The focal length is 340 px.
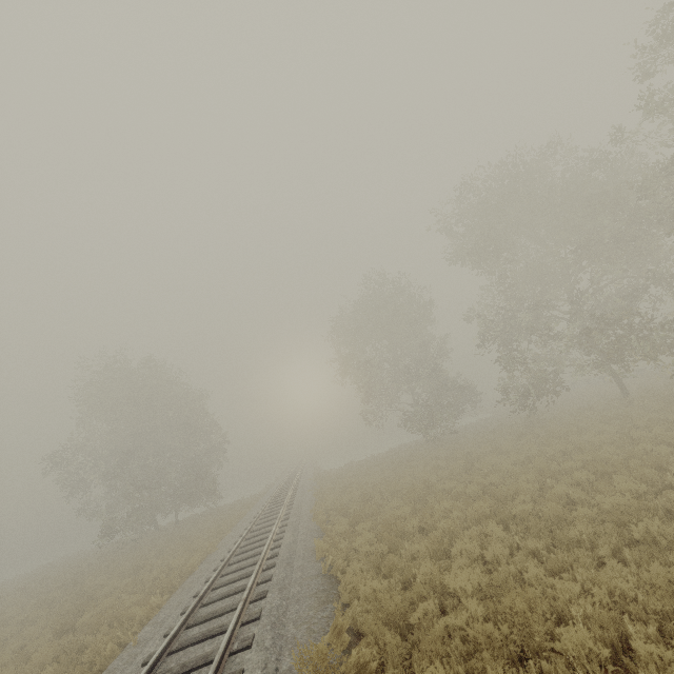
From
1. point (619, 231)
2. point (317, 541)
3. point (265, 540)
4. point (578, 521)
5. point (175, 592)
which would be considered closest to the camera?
point (578, 521)

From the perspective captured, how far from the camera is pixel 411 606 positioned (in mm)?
6500

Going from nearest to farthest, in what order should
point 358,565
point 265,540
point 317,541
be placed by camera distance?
point 358,565 < point 317,541 < point 265,540

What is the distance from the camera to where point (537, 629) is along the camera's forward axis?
198 inches

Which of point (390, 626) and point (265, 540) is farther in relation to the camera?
point (265, 540)

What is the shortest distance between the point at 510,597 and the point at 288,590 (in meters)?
5.76

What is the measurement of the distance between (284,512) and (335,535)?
7.56 meters

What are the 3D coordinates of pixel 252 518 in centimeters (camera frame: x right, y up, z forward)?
(-526, -1127, 2091)

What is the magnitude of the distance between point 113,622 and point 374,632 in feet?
35.2

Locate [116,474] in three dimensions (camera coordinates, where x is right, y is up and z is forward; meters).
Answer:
(-18.08, -11.26, 27.61)

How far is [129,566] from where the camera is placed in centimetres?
2106

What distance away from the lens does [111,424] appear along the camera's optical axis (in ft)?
106

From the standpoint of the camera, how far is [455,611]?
6.00 meters

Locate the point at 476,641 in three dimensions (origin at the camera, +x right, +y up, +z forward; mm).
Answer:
(2163, -4725, 5223)

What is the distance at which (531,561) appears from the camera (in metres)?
6.46

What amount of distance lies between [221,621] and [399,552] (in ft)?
15.9

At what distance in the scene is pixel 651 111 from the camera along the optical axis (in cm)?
1191

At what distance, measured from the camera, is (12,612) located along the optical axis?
16.9 meters

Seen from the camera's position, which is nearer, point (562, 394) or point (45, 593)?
point (45, 593)

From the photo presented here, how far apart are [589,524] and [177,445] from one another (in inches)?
1312

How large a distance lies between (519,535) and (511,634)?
3244 millimetres

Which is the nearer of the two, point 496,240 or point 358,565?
point 358,565
